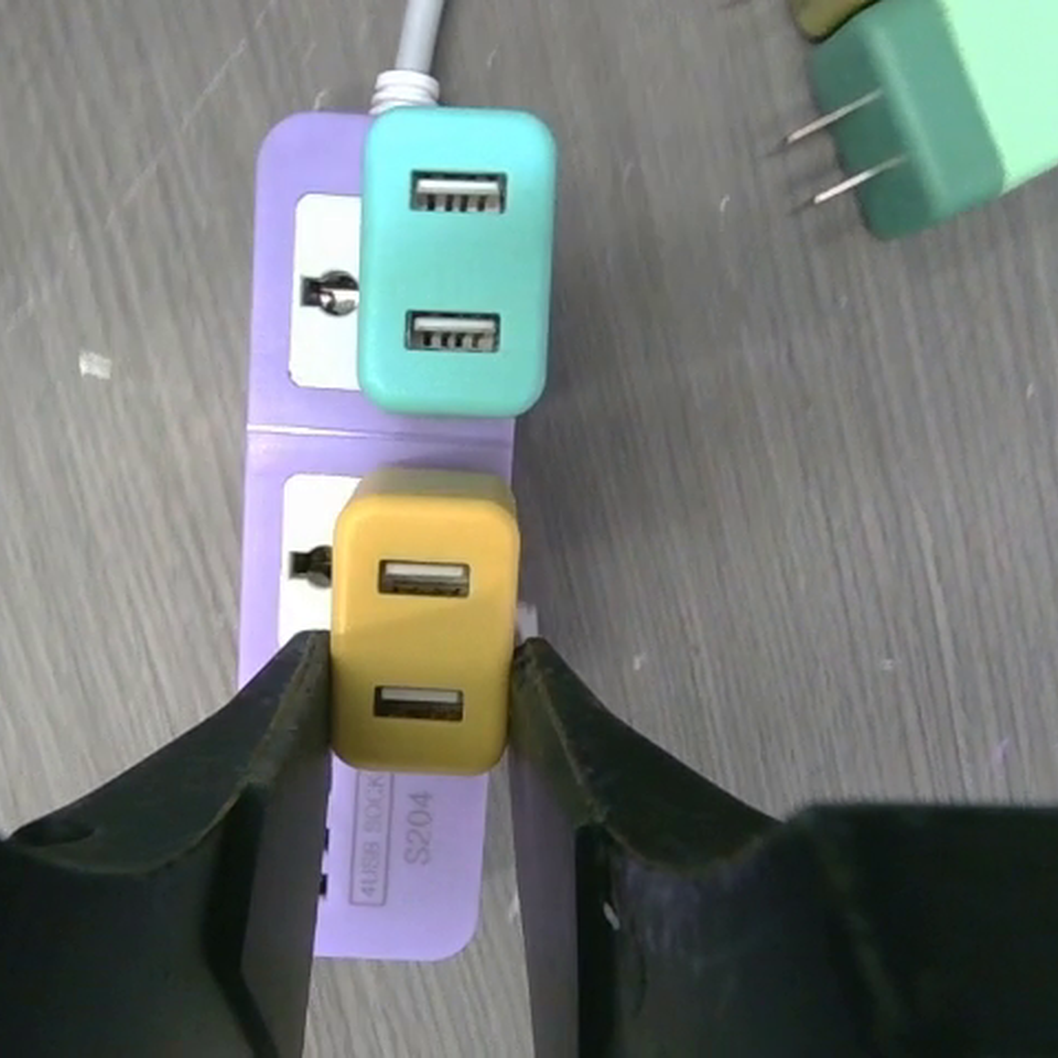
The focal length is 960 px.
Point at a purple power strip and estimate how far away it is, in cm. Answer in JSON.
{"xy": [397, 909], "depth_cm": 17.5}
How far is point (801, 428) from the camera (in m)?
0.203
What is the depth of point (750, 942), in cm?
3.8
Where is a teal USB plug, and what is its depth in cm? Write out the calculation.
Location: (457, 159)
Edges: (450, 414), (461, 108)
Apparent span = √((461 − 450)² + (414 − 108)²) = 306 px
True span ≈ 3.9 cm
Depth = focal length × true span / apparent span = 960 × 3.9 / 306 = 12.2 cm
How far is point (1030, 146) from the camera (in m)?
0.170
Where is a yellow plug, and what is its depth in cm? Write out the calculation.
Location: (424, 541)
Edges: (331, 616), (512, 626)
Apparent span = √((512 − 331)² + (626 − 616)²) = 181 px
True span ≈ 2.5 cm
Depth = focal length × true span / apparent span = 960 × 2.5 / 181 = 13.3 cm
